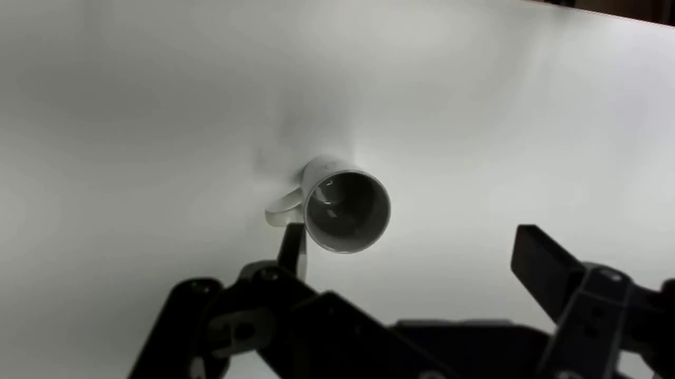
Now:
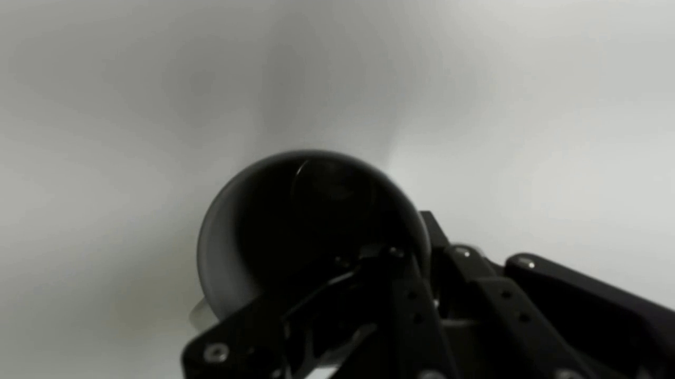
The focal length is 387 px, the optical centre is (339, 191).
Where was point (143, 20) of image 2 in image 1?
[213, 142]
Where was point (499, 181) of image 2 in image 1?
[413, 175]
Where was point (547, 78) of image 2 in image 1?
[422, 120]
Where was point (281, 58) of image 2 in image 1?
[290, 143]
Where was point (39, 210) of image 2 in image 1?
[174, 256]
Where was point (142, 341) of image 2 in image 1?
hidden
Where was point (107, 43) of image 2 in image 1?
[196, 158]
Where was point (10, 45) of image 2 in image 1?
[141, 172]
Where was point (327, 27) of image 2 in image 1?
[310, 123]
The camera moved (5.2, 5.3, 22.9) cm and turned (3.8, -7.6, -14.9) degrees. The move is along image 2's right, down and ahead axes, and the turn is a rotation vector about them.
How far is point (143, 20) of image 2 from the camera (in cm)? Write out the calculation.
In image 1: (213, 142)
Lens distortion: small
Without the rotation = (213, 142) rotated by (-3.8, 7.6, 14.9) degrees = (281, 146)
Disparity in x = 281 - 143 = 138 px
Pixels from centre = 281 - 339 = -58 px
Depth = (focal length · move right - pixels from centre · move ahead) / disparity = (387 · 5.2 - (-58) · 22.9) / 138 = (2012.4 - (-1328.2)) / 138 = 3340.6 / 138 = 24.2 cm
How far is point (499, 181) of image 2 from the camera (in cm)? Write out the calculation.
In image 1: (413, 175)
Lens distortion: small
Without the rotation = (413, 175) rotated by (-3.8, 7.6, 14.9) degrees = (466, 227)
Disparity in y = 227 - 181 = 46 px
Pixels from centre = 227 - 191 = 36 px
Depth = (focal length · move down - pixels from centre · move ahead) / disparity = (387 · 5.3 - 36 · 22.9) / 46 = (2051.1 - 824.4) / 46 = 1226.7 / 46 = 26.7 cm
